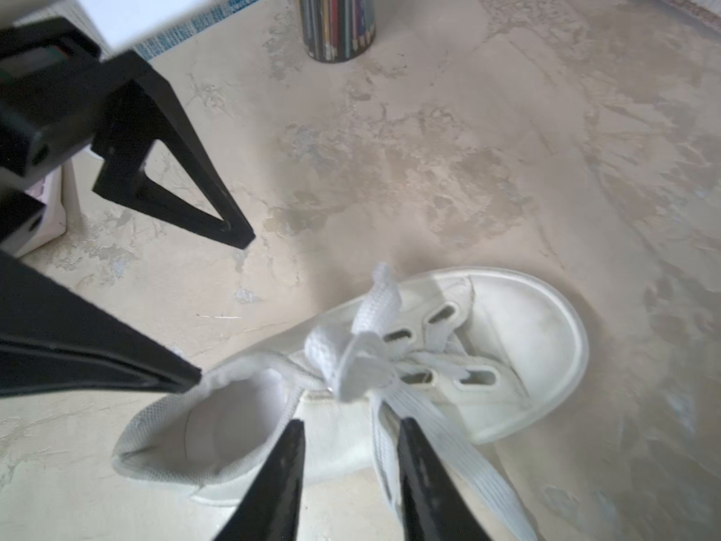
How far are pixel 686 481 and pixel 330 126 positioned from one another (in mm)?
346

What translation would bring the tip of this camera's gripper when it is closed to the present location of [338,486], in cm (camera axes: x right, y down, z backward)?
(-1.1, 7.9, -10.0)

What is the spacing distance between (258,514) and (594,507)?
20.4cm

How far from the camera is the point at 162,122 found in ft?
0.43

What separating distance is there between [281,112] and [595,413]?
13.90 inches

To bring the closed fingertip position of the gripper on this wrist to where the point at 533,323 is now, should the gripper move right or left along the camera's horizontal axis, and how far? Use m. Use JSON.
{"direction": "right", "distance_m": 0.094}

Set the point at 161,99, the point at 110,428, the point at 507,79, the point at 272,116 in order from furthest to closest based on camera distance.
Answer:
the point at 272,116
the point at 507,79
the point at 110,428
the point at 161,99

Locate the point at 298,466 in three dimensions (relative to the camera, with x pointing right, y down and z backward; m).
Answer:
(-0.017, 0.050, -0.084)

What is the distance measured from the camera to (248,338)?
0.24m

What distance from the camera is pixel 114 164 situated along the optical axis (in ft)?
0.46

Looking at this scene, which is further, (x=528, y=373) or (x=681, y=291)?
(x=681, y=291)

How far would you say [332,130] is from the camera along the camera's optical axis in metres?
0.30

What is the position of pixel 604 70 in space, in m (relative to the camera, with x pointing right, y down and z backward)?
(0.219, -0.169, -0.278)

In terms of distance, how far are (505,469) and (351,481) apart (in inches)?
3.70

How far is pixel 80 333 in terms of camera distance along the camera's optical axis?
0.08 m

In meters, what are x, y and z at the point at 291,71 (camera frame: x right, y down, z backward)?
(-0.078, -0.210, -0.339)

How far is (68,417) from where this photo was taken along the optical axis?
23.4 cm

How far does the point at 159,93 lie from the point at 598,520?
0.30 m

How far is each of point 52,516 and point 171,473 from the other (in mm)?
175

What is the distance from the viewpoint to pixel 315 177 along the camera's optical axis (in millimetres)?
282

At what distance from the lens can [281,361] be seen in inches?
5.55

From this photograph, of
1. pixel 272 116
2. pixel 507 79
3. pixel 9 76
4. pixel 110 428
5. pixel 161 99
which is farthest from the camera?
pixel 272 116

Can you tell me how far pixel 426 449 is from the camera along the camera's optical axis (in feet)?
0.26

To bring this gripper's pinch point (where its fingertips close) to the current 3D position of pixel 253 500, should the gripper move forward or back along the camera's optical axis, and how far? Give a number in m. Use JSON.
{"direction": "back", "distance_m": 0.031}

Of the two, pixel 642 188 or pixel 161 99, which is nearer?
pixel 161 99

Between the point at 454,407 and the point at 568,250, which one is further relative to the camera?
the point at 568,250

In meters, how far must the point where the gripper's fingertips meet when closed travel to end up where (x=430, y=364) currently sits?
0.07
